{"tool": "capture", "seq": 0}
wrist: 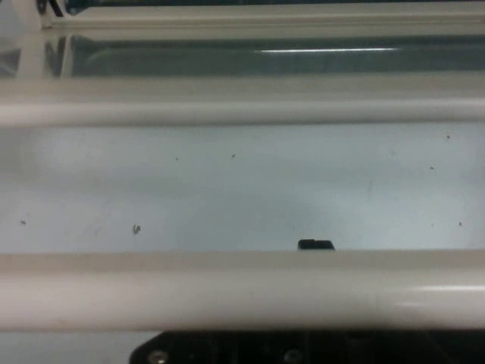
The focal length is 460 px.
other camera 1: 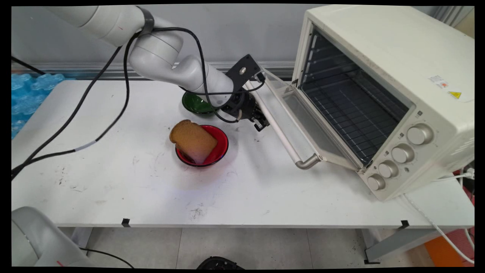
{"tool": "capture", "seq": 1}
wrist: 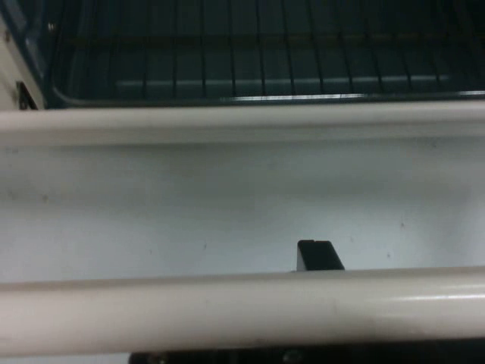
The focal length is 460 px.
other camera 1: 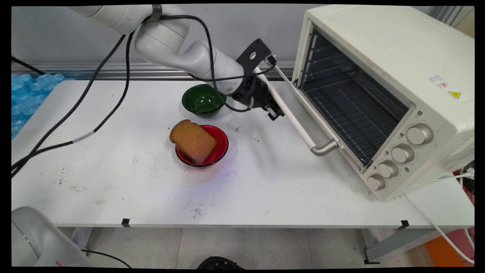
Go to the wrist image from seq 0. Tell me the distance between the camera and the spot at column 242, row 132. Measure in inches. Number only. 13.9
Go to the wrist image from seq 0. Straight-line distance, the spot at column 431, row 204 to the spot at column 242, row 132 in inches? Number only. 5.8
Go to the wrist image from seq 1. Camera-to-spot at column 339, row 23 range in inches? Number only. 17.3
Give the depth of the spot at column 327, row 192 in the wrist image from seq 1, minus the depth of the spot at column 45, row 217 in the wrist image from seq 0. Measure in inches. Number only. 2.4
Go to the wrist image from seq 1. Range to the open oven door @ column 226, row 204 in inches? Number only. 15.0
